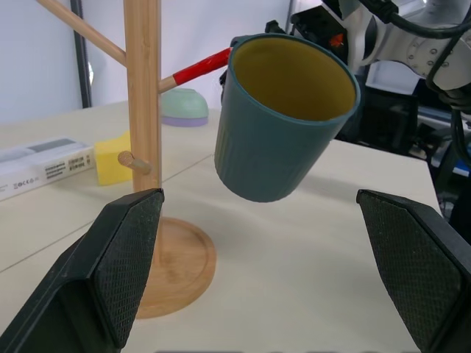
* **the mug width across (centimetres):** 8
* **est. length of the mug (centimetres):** 12
